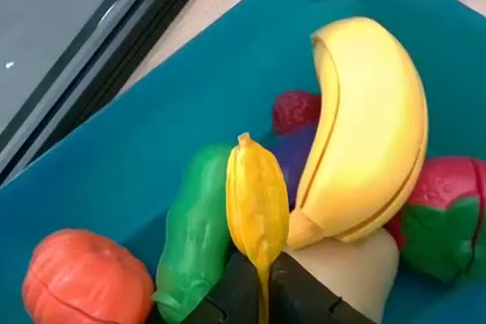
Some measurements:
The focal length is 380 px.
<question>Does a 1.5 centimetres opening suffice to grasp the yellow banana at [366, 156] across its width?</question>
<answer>no</answer>
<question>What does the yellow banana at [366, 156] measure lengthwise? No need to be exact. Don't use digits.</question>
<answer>seven centimetres</answer>
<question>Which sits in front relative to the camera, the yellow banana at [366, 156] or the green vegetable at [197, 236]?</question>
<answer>the yellow banana</answer>
